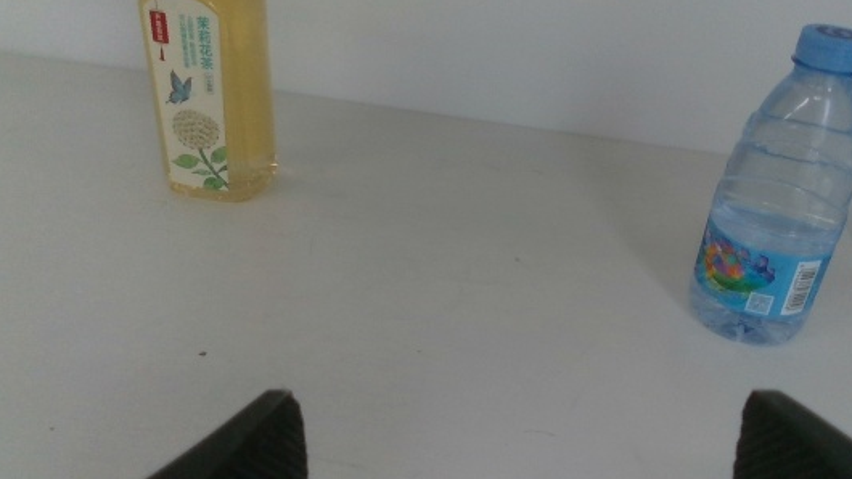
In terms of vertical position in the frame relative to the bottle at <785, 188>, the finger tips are further down.
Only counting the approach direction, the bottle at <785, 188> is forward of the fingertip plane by 24.4 centimetres.
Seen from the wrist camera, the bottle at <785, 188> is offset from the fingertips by 13.8 centimetres right.
